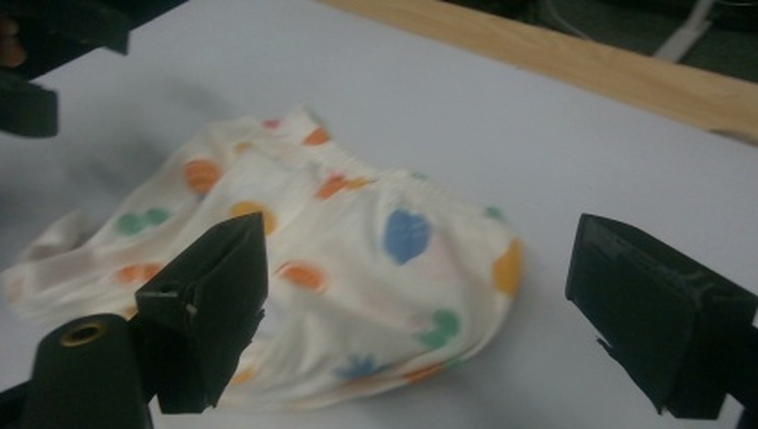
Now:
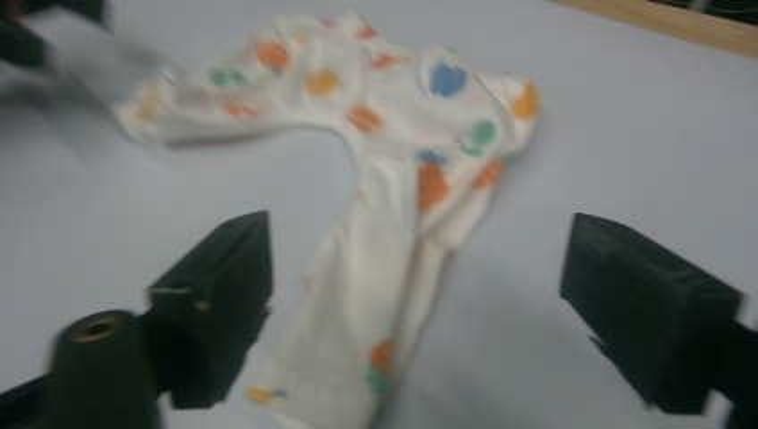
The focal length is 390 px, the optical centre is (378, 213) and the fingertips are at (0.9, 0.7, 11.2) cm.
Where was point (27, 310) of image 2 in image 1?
out of view
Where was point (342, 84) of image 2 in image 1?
[275, 224]
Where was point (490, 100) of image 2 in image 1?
[457, 277]
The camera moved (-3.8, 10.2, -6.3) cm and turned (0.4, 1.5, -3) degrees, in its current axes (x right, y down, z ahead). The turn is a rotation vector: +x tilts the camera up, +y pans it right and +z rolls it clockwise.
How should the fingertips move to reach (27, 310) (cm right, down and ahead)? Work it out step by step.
In image 1: out of view, so can't triangulate
Estimated depth ≈ 20.2 cm
Right of the camera = (x − centre x) × depth ÷ focal length = (27 − 378) × 20.2 ÷ 390 = -18.2 cm
Down from the camera = (y − centre y) × depth ÷ focal length = (310 − 213) × 20.2 ÷ 390 = 5.0 cm
Offset = (right, down, depth) − fingertips = (-18.2, 5.0, 20.2) − (0.9, 0.7, 11.2) = (-19.1, 4.3, 9.0) cm
Between the fingers? no
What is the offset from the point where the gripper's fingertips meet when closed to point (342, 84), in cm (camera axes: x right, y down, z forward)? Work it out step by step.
In image 1: (275, 224)
Lens distortion: small
Without the rotation = (275, 224) rotated by (-0.4, -1.5, 3) degrees = (263, 221)
Parallax in y = 221 − 84 = 137 px
Pixels from centre = 221 − 213 = 8 px
Depth = (focal length × move down − pixels from centre × move ahead) ÷ parallax = (390 × 10.2 − 8 × (-6.3)) ÷ 137 = (3978 − (-50.4)) ÷ 137 = 4028.4 ÷ 137 = 29.4 cm
Right of the camera = (x − centre x) × depth ÷ focal length = (342 − 378) × 29.4 ÷ 390 = -2.7 cm
Down from the camera = (y − centre y) × depth ÷ focal length = (84 − 213) × 29.4 ÷ 390 = -9.7 cm
Offset = (right, down, depth) − fingertips = (-2.7, -9.7, 29.4) − (0.9, 0.7, 11.2) = (-3.6, -10.4, 18.2) cm
Between the fingers? no
